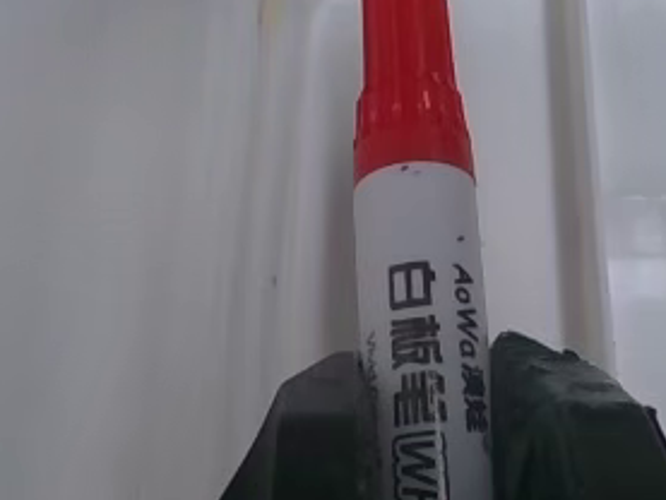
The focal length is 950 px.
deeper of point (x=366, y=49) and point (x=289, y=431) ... point (x=366, y=49)
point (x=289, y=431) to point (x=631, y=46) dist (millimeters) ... 139
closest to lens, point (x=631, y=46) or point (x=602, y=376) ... point (x=602, y=376)
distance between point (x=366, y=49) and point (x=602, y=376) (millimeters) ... 54
